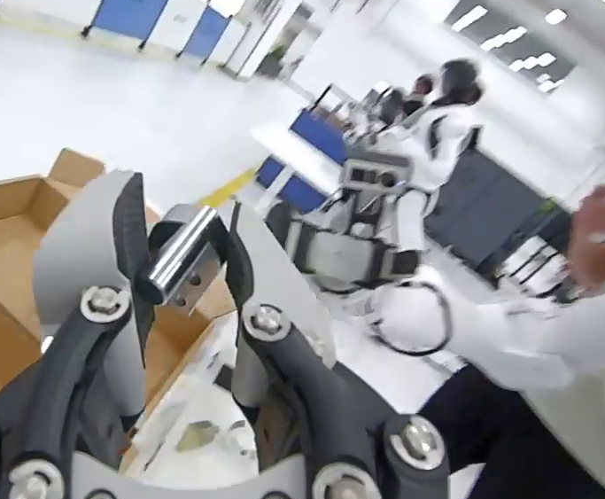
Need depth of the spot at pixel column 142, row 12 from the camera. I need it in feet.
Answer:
The spot at pixel column 142, row 12 lies at roughly 13.5 feet from the camera.
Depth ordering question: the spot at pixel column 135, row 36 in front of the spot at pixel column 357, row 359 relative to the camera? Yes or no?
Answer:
no
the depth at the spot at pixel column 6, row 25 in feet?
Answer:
The camera sees the spot at pixel column 6, row 25 at a depth of 8.7 feet.
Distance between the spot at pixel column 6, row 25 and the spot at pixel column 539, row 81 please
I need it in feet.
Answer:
From the spot at pixel column 6, row 25 to the spot at pixel column 539, row 81 it is 25.2 feet.
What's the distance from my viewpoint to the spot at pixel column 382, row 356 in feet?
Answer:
The distance from the camera to the spot at pixel column 382, row 356 is 9.1 feet.
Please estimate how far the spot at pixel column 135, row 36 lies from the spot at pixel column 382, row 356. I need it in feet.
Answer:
Between the spot at pixel column 135, row 36 and the spot at pixel column 382, row 356, the distance is 13.2 feet.
